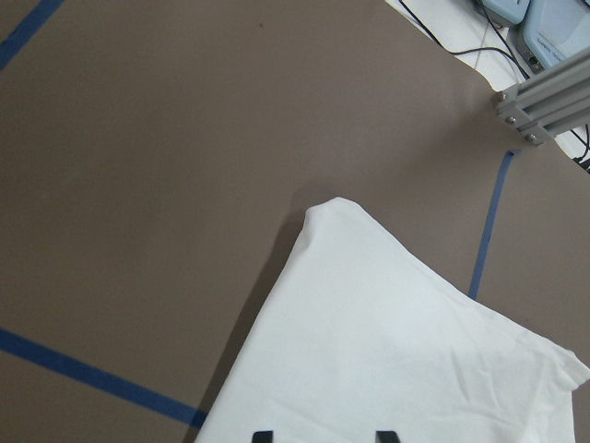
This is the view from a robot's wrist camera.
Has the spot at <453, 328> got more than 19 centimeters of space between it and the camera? Yep
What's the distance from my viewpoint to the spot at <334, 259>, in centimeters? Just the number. 32.9
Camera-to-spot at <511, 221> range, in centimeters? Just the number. 42.7
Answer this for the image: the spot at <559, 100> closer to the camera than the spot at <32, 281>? Nope
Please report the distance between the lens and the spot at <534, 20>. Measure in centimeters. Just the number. 66.1
